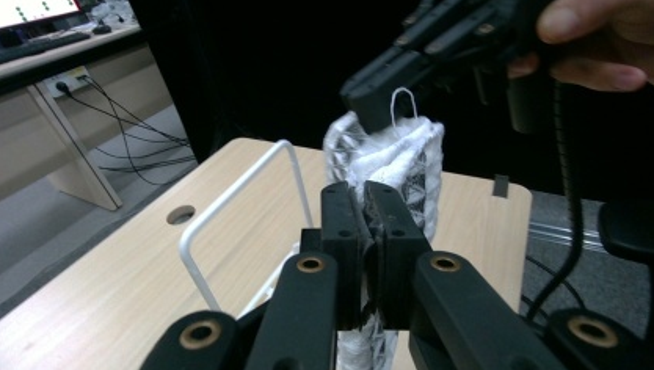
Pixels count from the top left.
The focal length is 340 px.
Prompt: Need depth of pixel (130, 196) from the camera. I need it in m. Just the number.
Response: 1.75

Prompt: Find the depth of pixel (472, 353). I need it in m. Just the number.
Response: 0.05

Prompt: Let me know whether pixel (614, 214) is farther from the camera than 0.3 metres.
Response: yes

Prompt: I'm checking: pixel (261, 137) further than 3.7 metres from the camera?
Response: no

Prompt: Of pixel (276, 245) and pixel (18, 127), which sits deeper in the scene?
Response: pixel (18, 127)

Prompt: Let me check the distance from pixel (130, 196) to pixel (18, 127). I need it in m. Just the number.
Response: 0.56

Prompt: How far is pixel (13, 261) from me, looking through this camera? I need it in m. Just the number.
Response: 1.47

